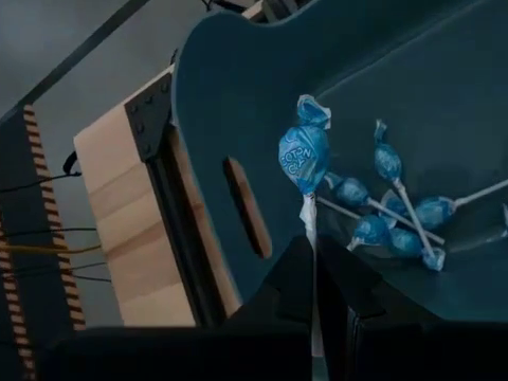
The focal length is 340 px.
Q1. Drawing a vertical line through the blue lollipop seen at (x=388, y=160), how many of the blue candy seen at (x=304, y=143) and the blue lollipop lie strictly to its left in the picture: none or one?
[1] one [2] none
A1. [1]

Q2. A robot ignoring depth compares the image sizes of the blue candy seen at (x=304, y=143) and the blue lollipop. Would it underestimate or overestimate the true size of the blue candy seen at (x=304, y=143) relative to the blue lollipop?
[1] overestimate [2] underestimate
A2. [1]

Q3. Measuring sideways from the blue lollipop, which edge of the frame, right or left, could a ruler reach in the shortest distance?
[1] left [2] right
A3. [2]

